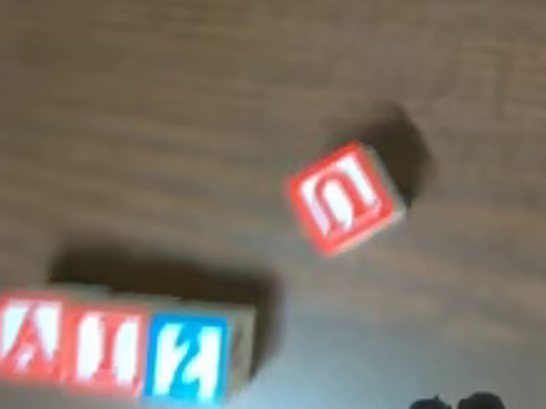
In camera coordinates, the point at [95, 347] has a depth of 316 millimetres.
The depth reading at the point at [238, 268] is 331 millimetres.
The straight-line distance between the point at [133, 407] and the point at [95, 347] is 42 millimetres.
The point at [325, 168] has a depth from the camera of 289 millimetres.
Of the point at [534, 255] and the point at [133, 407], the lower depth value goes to the point at [534, 255].
